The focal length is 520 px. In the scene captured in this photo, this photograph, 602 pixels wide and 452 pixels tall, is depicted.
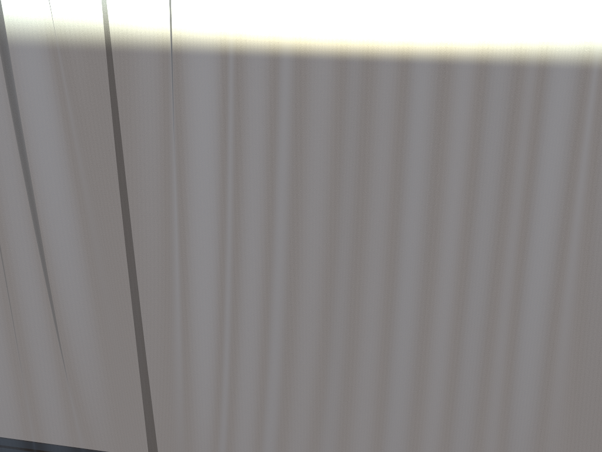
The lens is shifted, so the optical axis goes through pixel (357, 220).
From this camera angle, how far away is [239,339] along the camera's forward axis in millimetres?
1171

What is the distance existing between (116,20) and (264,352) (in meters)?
0.77

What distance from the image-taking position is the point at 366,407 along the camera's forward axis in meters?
1.21

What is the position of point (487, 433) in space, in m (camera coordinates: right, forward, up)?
(0.29, 1.16, -0.48)

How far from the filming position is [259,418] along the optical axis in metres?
1.28

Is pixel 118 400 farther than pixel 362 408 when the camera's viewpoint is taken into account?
Yes

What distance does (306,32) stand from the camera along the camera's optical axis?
3.08ft

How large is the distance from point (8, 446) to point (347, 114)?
1.26 meters

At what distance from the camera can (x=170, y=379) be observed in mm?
1257

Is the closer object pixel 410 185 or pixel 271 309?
pixel 410 185

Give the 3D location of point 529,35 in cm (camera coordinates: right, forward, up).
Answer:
(31, 92, 33)

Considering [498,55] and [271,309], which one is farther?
[271,309]

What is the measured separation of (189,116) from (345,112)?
30cm

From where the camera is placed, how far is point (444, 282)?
42.2 inches

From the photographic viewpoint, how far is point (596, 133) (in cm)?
99

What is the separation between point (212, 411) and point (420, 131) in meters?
0.85

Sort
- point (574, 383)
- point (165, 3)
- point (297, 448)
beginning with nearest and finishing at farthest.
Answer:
point (165, 3)
point (574, 383)
point (297, 448)

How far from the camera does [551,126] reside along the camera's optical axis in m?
0.97

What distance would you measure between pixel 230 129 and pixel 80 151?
34 centimetres

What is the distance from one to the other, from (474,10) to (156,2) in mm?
622

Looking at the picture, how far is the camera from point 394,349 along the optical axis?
1.17 m

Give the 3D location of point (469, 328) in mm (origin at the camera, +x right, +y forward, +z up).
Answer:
(242, 1123, -234)

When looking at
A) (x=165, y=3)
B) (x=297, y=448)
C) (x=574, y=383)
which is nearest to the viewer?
(x=165, y=3)
